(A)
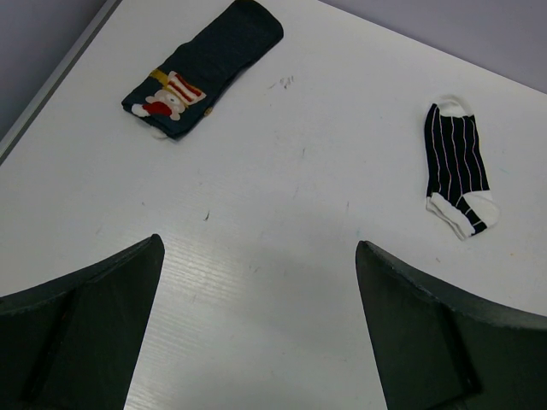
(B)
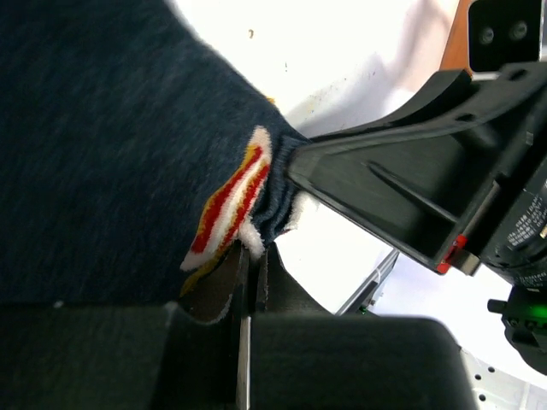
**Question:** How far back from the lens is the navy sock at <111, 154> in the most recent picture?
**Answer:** Approx. 3.3 inches

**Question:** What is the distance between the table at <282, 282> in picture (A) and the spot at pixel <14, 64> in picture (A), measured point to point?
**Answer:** Approx. 15.2 inches

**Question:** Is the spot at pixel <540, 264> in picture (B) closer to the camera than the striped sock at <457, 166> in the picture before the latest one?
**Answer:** Yes

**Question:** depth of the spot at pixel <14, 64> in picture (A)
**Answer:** Approx. 14.7 inches

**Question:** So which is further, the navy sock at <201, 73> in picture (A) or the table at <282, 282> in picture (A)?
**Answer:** The navy sock

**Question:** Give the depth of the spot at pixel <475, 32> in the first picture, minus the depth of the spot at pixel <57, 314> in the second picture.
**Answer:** 17.9 inches

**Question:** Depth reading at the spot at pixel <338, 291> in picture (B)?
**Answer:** Approx. 15.5 inches

